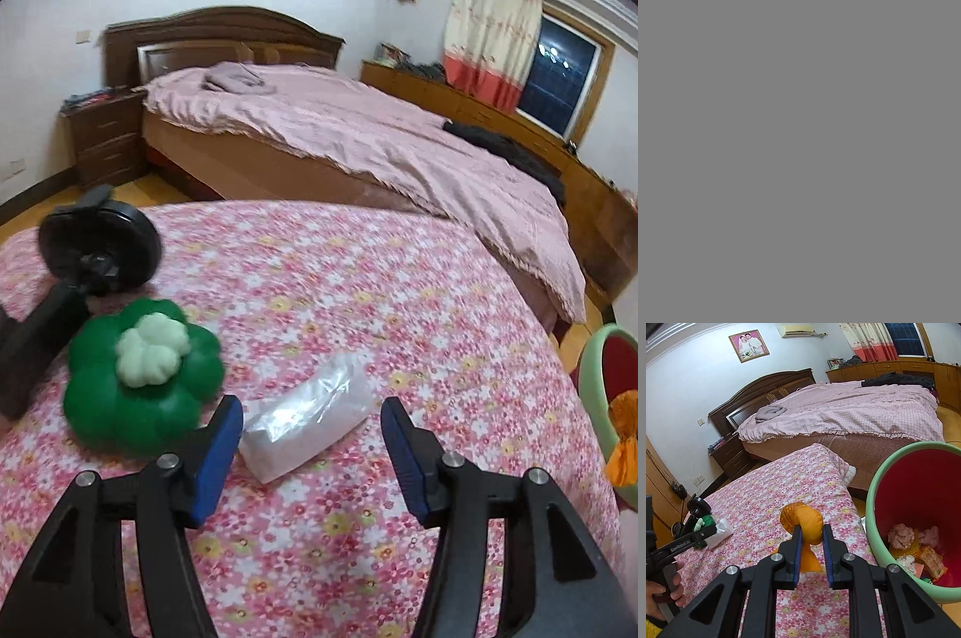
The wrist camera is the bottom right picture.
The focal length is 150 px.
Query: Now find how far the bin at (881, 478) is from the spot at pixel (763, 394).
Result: 2.42m
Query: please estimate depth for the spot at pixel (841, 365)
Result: 2.39m
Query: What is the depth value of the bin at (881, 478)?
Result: 0.20m
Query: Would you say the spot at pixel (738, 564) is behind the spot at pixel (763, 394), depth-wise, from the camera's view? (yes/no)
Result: No
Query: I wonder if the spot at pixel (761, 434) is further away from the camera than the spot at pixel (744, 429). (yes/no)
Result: No
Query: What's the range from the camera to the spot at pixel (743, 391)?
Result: 1.83m
